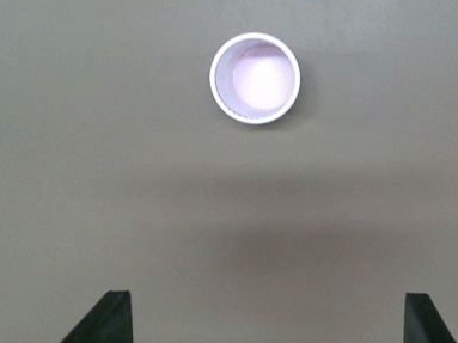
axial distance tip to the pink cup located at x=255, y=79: 38.0 centimetres
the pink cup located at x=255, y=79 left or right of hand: left
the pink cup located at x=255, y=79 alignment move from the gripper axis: left by 4.1 centimetres / up by 8.6 centimetres
